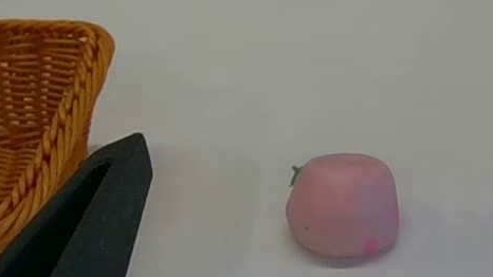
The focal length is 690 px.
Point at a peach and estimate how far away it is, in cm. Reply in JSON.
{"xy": [341, 204], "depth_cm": 38.1}
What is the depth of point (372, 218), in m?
0.38
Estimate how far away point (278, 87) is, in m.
0.53
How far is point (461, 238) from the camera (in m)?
0.41
